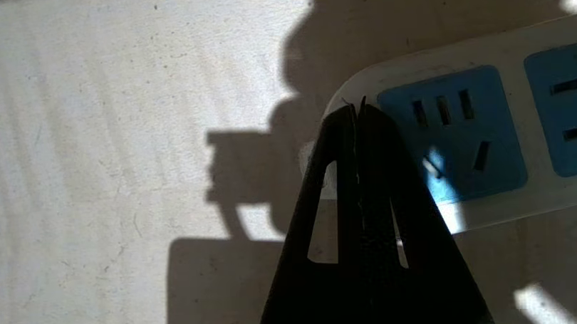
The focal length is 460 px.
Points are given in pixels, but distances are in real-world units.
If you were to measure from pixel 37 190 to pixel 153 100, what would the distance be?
0.052 metres

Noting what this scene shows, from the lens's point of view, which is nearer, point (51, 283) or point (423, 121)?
point (423, 121)

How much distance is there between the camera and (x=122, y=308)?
0.544 ft

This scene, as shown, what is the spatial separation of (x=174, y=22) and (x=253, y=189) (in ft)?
0.214

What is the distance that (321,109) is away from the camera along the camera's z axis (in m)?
0.158

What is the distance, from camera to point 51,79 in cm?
16.9

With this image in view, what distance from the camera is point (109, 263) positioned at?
0.166 meters

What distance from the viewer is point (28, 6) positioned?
0.170m

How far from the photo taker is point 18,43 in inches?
6.70

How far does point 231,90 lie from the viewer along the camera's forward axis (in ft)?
0.531

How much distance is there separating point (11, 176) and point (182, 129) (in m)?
0.064

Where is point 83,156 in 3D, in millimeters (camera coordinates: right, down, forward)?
(-72, -2, 167)

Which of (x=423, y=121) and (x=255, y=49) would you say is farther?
(x=255, y=49)

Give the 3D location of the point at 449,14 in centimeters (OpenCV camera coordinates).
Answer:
(5.5, -5.1, 15.4)

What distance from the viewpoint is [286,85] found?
160 millimetres

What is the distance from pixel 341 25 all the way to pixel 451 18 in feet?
0.124

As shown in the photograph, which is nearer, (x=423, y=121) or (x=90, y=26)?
(x=423, y=121)
